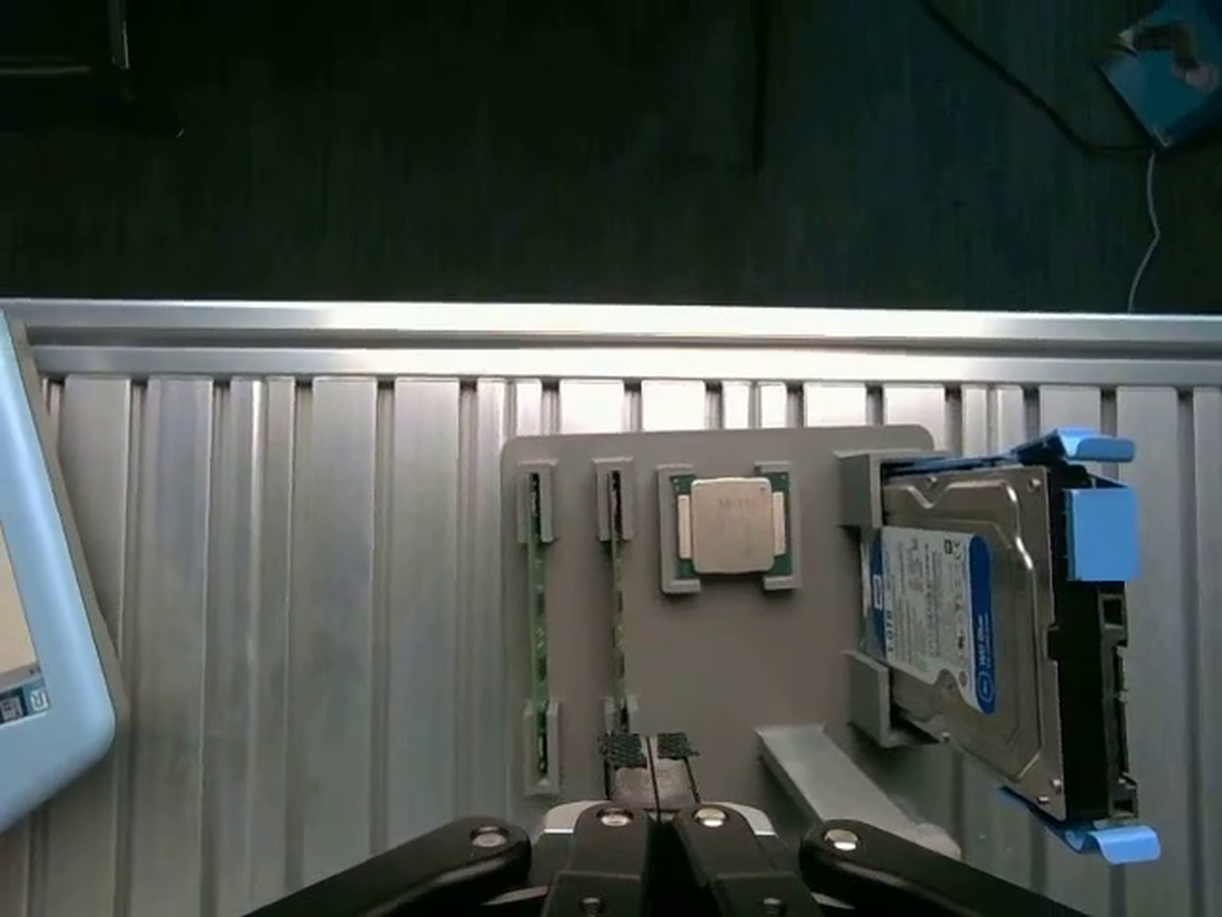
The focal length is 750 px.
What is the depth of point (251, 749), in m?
0.350
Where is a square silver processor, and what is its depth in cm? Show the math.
Location: (732, 520)
Edges: (680, 526), (783, 526)
Apparent size = 783 − 680 = 103 px
Real size ≈ 4.8 cm
Distance = focal length × real size ÷ apparent size = 750 × 4.8 ÷ 103 = 35.0 cm
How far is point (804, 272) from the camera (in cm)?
122.1
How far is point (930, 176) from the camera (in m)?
1.246
